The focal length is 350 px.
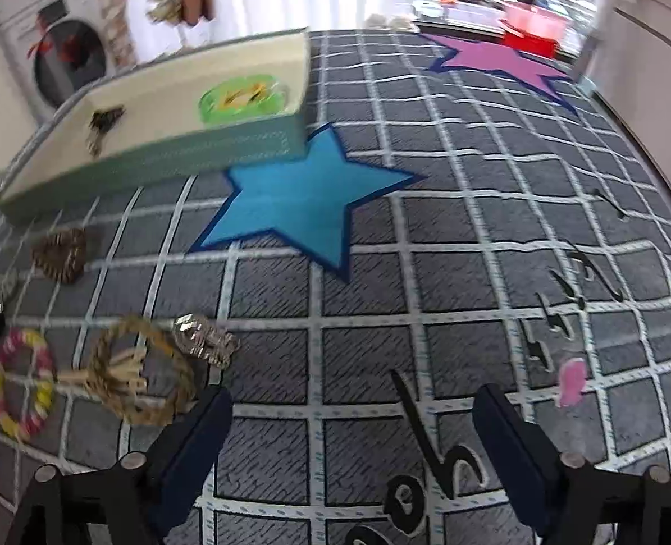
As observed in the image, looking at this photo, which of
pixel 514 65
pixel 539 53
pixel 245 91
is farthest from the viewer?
pixel 539 53

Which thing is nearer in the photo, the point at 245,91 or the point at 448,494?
the point at 448,494

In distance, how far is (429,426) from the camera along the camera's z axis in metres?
0.118

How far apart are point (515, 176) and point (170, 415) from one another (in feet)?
0.763

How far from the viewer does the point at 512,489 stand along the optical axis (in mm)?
68

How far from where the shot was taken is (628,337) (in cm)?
12.8

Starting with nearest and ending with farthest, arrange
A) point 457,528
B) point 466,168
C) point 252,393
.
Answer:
point 457,528 → point 252,393 → point 466,168

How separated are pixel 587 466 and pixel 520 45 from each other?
190.6 centimetres

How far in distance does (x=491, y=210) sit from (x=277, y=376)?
142 mm

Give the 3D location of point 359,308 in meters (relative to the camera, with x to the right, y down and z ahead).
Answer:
(0.010, 0.016, 0.149)

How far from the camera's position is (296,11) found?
1.413 metres

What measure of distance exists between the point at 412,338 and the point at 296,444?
64 millimetres

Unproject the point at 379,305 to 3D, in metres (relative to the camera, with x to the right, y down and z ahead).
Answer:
(0.019, 0.014, 0.150)

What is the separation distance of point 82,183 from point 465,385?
0.900 feet

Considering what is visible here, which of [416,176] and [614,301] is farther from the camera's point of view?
[416,176]

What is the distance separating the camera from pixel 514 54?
34.4 cm

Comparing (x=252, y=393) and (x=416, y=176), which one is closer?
(x=252, y=393)

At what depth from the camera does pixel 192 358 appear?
5.52 inches

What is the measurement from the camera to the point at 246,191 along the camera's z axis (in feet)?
0.651

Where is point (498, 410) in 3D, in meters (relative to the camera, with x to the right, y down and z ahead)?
(0.046, 0.039, 0.084)

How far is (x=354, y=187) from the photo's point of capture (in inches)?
7.65

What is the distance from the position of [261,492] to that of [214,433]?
4.1 cm

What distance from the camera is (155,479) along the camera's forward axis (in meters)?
0.060
